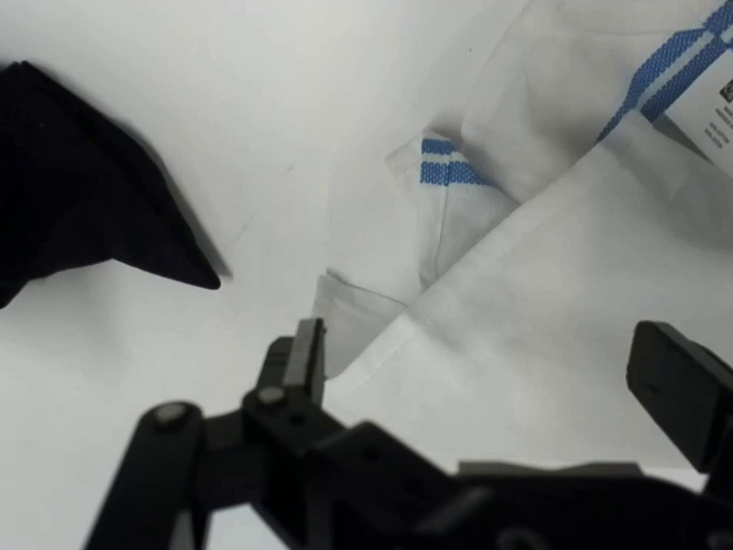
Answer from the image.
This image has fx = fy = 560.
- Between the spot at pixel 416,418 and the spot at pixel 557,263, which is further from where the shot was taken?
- The spot at pixel 416,418.
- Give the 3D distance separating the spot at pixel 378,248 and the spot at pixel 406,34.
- 121 millimetres.
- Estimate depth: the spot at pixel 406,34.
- 288 millimetres.
